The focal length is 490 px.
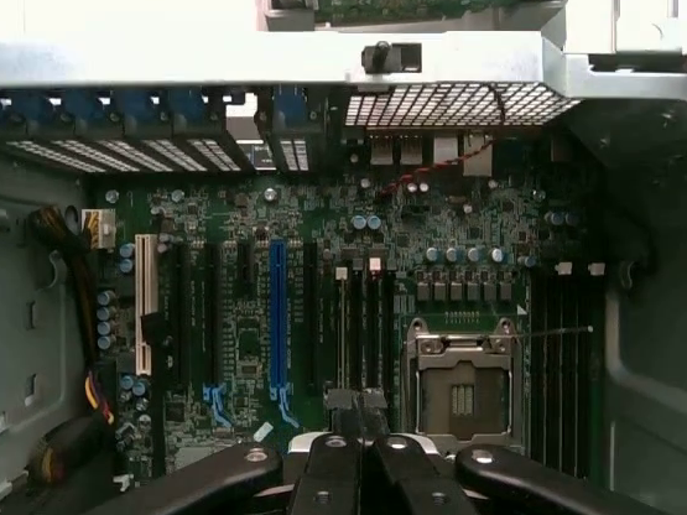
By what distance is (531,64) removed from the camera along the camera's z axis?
0.162m

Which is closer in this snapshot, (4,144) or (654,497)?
(4,144)

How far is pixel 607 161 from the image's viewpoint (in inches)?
10.38

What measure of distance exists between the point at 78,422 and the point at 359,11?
0.281 m

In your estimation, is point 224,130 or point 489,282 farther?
point 489,282

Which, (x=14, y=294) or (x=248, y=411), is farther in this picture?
(x=248, y=411)

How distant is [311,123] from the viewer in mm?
200

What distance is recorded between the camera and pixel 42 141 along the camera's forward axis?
20.7cm

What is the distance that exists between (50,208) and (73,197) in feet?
0.176

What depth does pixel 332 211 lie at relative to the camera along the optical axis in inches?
12.19

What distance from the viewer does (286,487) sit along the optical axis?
3.76 inches

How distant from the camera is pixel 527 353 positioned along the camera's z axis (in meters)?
0.316

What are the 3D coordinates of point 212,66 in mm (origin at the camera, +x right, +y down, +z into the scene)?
(-43, -62, 156)

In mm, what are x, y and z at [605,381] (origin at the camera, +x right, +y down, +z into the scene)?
(167, 80, 317)

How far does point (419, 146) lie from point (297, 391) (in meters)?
0.170

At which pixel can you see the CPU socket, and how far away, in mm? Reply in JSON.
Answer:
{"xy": [462, 388], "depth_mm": 311}

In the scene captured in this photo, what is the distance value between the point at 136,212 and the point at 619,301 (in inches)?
12.17

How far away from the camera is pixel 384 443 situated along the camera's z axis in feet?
0.361
